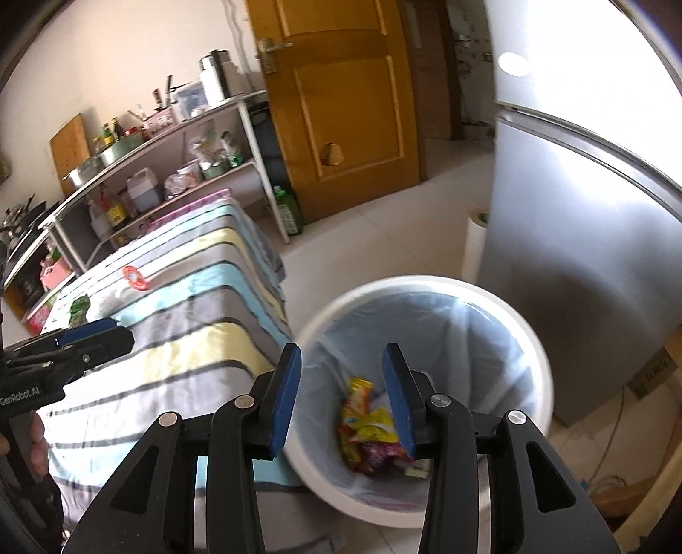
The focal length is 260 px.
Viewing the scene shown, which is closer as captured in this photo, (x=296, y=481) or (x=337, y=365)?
(x=296, y=481)

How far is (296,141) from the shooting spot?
1.056 metres

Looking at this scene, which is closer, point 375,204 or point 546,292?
point 546,292

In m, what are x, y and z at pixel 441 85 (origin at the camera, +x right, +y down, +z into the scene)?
(0.984, -1.948, 1.837)

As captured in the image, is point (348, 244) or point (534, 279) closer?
point (534, 279)

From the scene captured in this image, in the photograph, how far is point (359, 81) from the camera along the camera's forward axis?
964 mm

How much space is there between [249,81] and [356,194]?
2.942 feet

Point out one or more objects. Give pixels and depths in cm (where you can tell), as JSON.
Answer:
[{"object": "white bin", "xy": [541, 354], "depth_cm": 17.4}, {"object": "grey fridge", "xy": [576, 256]}]

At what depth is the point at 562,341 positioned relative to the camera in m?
0.386

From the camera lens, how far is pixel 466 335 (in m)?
0.269

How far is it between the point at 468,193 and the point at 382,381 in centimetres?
142.1

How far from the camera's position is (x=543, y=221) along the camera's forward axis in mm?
352

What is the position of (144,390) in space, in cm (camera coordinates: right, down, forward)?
(-17.9, 9.6, 17.9)

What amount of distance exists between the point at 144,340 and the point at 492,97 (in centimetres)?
362.1

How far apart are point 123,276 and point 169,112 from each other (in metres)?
0.926

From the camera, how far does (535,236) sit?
38.5 centimetres

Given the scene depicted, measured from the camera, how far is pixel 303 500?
0.146 meters

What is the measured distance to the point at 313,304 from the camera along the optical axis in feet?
3.061
